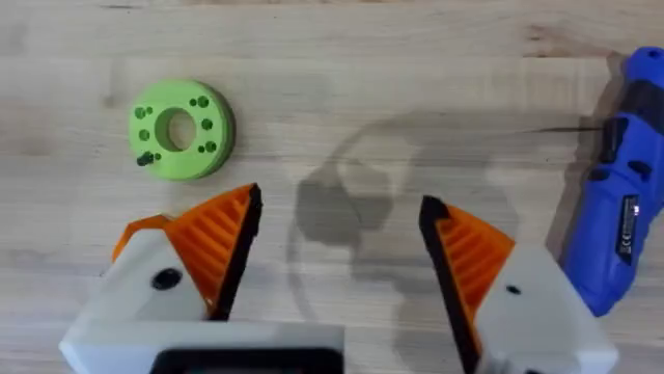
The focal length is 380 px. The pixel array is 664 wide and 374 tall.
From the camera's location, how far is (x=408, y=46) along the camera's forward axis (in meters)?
0.319

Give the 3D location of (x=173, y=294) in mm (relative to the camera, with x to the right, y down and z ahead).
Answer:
(-61, 42, 142)

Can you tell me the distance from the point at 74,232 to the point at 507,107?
40.9 cm

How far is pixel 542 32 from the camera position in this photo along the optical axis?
0.307 m

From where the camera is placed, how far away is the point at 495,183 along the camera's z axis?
319 millimetres

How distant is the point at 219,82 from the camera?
0.337 meters

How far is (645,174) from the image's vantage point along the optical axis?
0.271 metres

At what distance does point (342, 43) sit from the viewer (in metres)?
0.324

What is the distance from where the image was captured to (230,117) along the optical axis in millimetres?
331

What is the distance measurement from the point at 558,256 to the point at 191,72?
13.94 inches

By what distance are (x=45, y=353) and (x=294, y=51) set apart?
14.94 inches

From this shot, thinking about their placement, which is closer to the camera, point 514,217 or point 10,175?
point 514,217

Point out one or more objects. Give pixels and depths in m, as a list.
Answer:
- blue-handled screwdriver (623, 203): 0.272 m

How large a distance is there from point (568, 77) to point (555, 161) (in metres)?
0.069

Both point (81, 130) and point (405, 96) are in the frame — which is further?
point (81, 130)

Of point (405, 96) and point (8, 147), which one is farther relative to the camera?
point (8, 147)

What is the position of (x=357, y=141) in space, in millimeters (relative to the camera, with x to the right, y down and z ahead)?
(18, -34, 328)

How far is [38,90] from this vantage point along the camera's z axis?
0.355m
